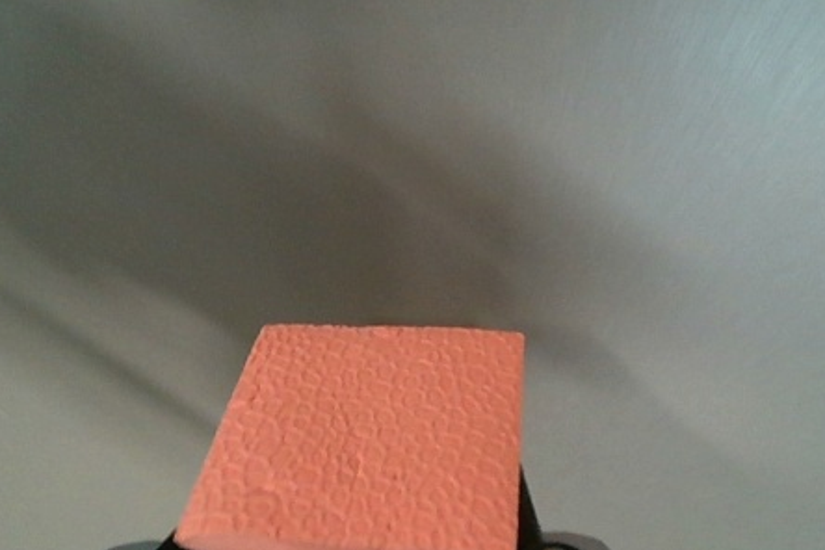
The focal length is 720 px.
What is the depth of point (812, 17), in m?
0.145
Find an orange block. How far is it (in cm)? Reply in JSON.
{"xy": [352, 513], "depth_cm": 11.8}
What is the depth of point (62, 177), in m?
0.191
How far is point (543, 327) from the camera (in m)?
0.185
